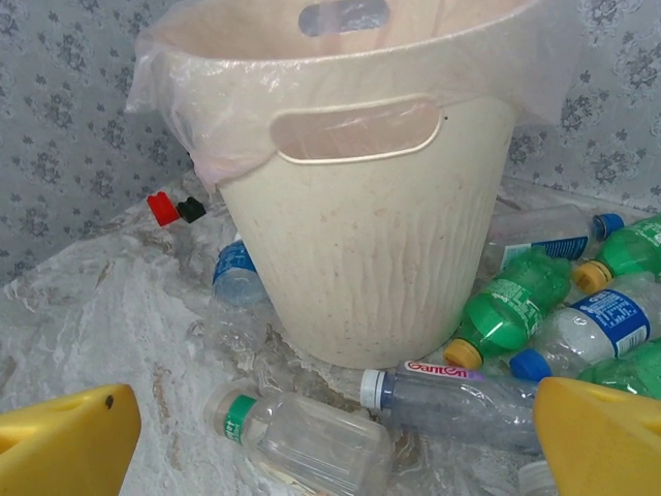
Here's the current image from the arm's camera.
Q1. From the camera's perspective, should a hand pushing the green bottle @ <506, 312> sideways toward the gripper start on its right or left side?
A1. right

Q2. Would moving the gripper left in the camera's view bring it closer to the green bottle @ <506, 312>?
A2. no

